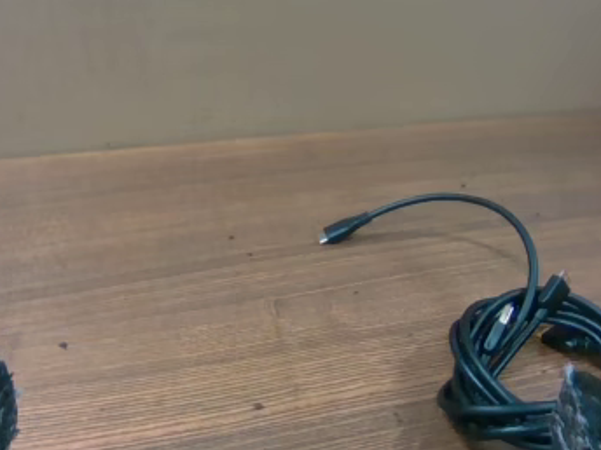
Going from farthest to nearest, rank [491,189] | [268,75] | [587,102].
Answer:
[587,102] → [268,75] → [491,189]

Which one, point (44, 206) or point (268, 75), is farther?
point (268, 75)

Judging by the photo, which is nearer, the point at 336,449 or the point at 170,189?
the point at 336,449

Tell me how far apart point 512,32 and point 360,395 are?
49.7 centimetres

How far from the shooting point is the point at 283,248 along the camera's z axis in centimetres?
44.7

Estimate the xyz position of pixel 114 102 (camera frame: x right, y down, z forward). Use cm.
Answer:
(-19.4, -12.8, 58.1)

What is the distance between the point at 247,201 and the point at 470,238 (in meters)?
0.194

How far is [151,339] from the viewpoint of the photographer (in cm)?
35.9

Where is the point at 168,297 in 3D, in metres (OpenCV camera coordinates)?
(-0.092, 0.050, 0.395)

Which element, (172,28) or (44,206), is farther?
(172,28)

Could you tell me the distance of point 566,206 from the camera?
0.511m

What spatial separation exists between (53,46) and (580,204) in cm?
52.0

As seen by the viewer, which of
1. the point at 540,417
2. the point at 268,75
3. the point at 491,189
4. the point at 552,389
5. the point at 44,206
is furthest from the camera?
the point at 268,75

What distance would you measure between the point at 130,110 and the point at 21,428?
370 mm

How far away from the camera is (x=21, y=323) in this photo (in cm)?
37.0

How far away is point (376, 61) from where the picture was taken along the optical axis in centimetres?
62.4

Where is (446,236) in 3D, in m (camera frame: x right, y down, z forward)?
(0.119, 0.009, 0.465)

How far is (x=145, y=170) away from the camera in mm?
559

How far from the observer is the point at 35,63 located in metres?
0.544

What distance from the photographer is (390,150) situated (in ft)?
1.979

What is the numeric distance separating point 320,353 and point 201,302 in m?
0.092

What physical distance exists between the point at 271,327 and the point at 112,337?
10.1 cm

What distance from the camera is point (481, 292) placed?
40.4 cm
